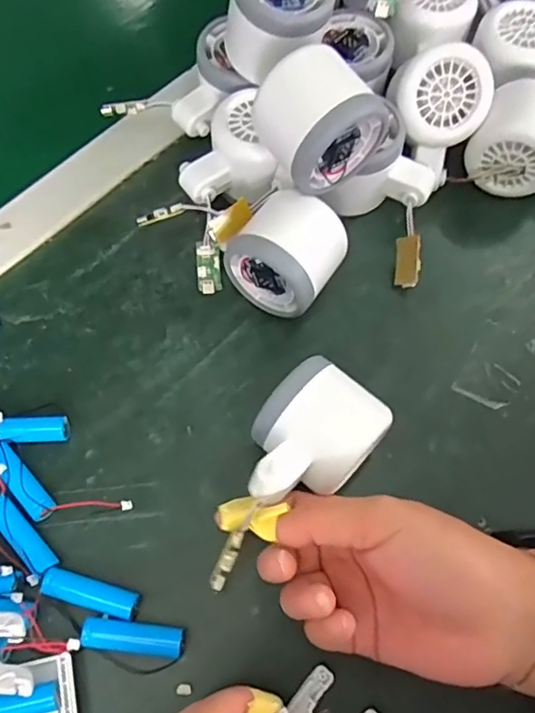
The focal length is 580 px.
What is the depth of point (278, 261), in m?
0.32
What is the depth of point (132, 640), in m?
0.29
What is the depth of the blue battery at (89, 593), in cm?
30.8
